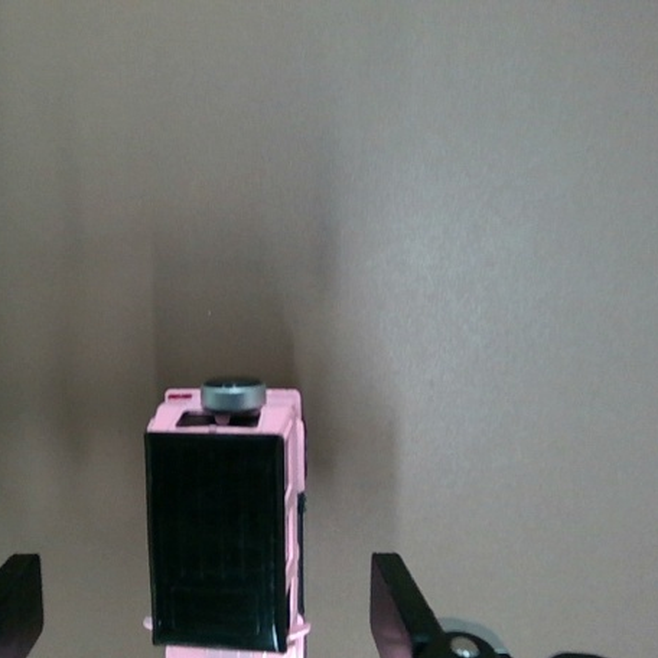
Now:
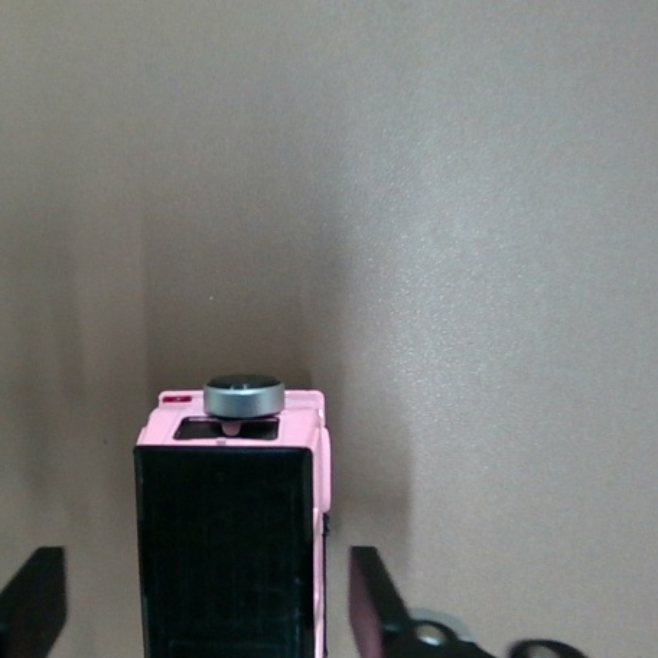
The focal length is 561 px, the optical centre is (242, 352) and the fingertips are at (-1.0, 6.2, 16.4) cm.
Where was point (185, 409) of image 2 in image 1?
[186, 404]
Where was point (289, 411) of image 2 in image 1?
[269, 407]
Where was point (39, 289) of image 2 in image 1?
[64, 297]
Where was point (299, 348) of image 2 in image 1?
[292, 342]
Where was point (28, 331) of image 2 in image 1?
[54, 333]
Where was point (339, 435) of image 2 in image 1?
[329, 416]
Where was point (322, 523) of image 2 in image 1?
[297, 497]
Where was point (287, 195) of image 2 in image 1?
[285, 200]
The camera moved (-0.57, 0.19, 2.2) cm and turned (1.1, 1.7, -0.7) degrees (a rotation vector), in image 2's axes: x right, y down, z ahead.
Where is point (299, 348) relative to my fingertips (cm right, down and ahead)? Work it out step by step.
Same point in image 1: (292, 342)
Lens distortion: small
With the camera's turn undone = (292, 342) rotated by (-1.1, -1.7, 0.7) degrees = (275, 353)
Disparity in x = 275 - 299 = -24 px
Pixels from centre = 275 - 242 = 33 px
Depth = (focal length · move right - pixels from centre · move ahead) / disparity = (561 · (-0.57) - 33 · 2.2) / (-24) = (-319.77 - 72.6) / (-24) = -392.37 / (-24) = 16.3 cm
Right of the camera = (x - centre x) · depth / focal length = (299 - 242) · 16.3 / 561 = 1.7 cm
Down from the camera = (y - centre y) · depth / focal length = (348 - 352) · 16.3 / 561 = -0.1 cm
Offset = (right, down, depth) - fingertips = (1.7, -0.1, 16.3) - (-1.0, 6.2, 16.4) = (2.7, -6.3, -0.1) cm
Between the fingers? no
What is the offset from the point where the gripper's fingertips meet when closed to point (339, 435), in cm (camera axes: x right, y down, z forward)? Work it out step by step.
Same point in image 1: (329, 416)
Lens distortion: small
With the camera's turn undone = (329, 416) rotated by (-1.1, -1.7, 0.7) degrees = (311, 428)
Disparity in x = 311 - 339 = -28 px
Pixels from centre = 311 - 242 = 69 px
Depth = (focal length · move right - pixels from centre · move ahead) / disparity = (561 · (-0.57) - 69 · 2.2) / (-28) = (-319.77 - 151.8) / (-28) = -471.57 / (-28) = 16.8 cm
Right of the camera = (x - centre x) · depth / focal length = (339 - 242) · 16.8 / 561 = 2.9 cm
Down from the camera = (y - centre y) · depth / focal length = (435 - 352) · 16.8 / 561 = 2.5 cm
Offset = (right, down, depth) - fingertips = (2.9, 2.5, 16.8) - (-1.0, 6.2, 16.4) = (3.9, -3.7, 0.4) cm
Between the fingers? no
